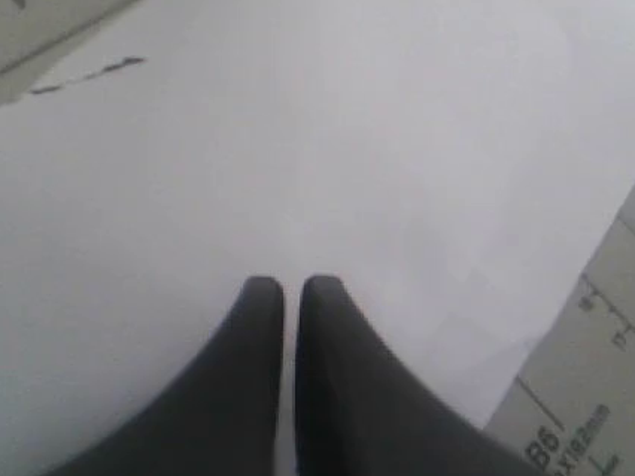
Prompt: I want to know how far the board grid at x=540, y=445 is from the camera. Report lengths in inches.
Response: The board grid at x=540, y=445 sits about 5.8 in away.

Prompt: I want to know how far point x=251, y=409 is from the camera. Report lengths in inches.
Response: Point x=251, y=409 sits about 3.1 in away.

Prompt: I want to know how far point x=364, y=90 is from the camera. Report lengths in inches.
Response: Point x=364, y=90 sits about 6.3 in away.

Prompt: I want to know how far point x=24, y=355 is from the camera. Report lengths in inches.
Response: Point x=24, y=355 sits about 4.6 in away.

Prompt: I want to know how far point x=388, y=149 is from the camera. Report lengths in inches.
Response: Point x=388, y=149 sits about 6.2 in away.

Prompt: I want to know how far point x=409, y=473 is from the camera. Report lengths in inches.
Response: Point x=409, y=473 sits about 2.6 in away.

